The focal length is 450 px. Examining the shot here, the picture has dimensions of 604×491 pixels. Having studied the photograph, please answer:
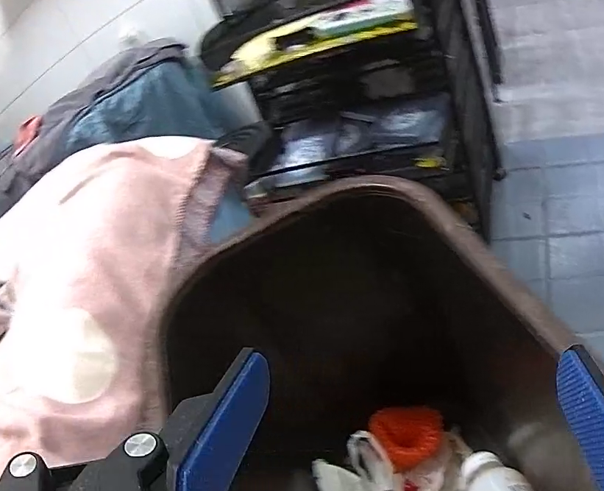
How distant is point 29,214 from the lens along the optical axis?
45.5 centimetres

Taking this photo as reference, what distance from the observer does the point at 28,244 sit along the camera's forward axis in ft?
1.263

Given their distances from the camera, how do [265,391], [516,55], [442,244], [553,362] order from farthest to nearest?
[516,55] > [442,244] > [553,362] > [265,391]

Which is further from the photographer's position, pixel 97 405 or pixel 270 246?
pixel 270 246

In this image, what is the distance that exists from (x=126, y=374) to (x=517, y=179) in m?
1.262

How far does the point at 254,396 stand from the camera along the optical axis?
10.9 centimetres

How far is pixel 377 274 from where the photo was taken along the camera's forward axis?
347 mm

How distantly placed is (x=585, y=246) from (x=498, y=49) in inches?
70.05

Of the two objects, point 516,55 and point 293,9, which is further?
point 516,55

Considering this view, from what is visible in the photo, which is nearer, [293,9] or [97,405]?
[97,405]

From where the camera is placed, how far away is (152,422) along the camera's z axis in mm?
233

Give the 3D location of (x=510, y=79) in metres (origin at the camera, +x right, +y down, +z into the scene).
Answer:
(0.991, -0.826, 1.947)

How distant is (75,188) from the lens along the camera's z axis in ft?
1.362

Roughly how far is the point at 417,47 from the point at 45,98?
181.6cm

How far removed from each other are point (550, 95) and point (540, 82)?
0.496 ft

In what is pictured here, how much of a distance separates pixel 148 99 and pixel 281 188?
0.552m

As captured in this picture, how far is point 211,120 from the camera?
1.297 m

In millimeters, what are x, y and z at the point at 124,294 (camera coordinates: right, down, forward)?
(-130, 34, 310)

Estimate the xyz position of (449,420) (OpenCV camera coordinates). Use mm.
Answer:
(150, 189, 441)

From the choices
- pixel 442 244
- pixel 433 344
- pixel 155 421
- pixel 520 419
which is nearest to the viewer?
pixel 155 421

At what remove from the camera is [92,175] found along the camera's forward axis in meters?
0.427

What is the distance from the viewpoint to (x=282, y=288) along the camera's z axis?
1.139 ft

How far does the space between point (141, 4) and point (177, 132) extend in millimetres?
537
